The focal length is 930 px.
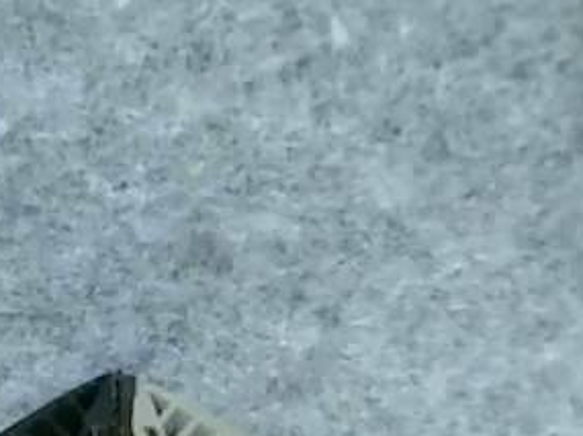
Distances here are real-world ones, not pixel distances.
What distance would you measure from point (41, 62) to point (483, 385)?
0.077 metres

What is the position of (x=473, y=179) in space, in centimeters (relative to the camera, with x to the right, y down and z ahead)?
(2.3, -0.5, 12.6)

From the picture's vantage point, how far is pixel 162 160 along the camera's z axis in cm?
11.8

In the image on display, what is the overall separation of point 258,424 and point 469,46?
0.060 m

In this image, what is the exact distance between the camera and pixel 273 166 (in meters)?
0.121

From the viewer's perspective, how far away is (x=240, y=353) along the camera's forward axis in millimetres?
131

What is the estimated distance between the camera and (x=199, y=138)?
118 mm

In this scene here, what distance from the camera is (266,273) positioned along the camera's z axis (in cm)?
12.7

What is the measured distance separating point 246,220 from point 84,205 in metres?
0.021

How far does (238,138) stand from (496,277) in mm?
41

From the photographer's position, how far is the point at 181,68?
0.114 metres

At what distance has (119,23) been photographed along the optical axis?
11.1 cm

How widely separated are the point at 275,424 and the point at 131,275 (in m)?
0.032

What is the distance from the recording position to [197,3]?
0.112m

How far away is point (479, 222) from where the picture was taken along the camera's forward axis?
128 mm

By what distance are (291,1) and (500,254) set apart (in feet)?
0.148

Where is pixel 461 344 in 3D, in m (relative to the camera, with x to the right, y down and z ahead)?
(0.024, 0.018, 0.135)

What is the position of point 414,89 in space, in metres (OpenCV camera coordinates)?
(0.015, -0.016, 0.120)
